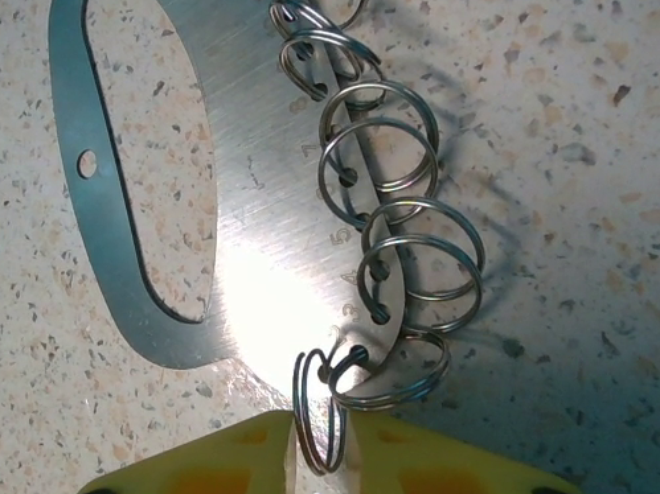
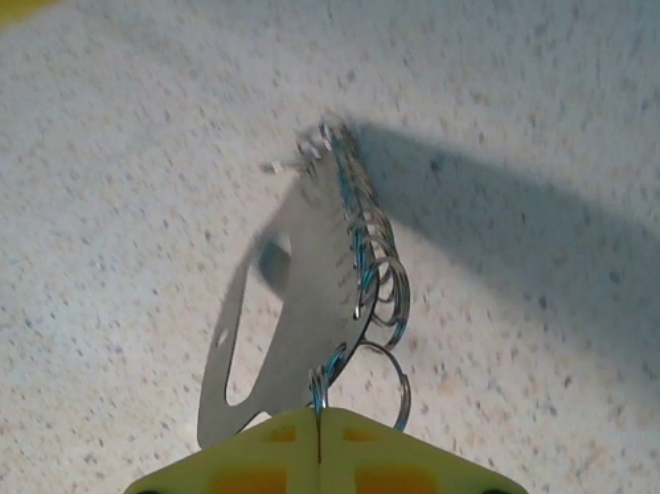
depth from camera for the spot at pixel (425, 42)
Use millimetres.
242

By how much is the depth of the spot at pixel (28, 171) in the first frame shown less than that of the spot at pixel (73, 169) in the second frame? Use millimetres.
152

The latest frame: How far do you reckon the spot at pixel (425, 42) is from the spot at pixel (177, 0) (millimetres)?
160

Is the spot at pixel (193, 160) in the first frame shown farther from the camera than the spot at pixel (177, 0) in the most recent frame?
Nope.

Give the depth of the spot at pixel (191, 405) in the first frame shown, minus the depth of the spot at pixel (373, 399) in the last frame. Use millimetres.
-87

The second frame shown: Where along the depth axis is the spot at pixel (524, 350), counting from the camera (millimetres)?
196

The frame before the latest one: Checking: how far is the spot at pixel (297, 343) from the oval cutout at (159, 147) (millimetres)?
62

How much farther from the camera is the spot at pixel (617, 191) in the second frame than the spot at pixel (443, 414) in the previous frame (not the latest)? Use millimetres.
98

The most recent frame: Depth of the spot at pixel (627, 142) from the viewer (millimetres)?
201

